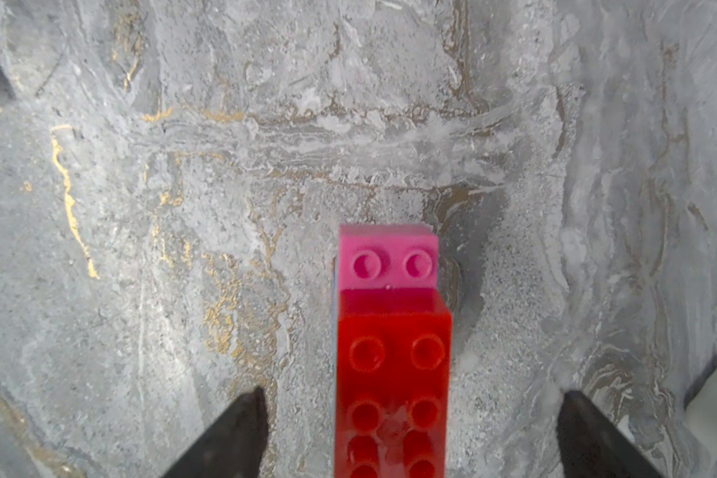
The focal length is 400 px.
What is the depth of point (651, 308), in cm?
27.1
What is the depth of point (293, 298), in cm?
21.8
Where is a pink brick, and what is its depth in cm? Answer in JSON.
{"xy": [390, 256], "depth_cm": 12.5}
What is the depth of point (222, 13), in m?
0.196
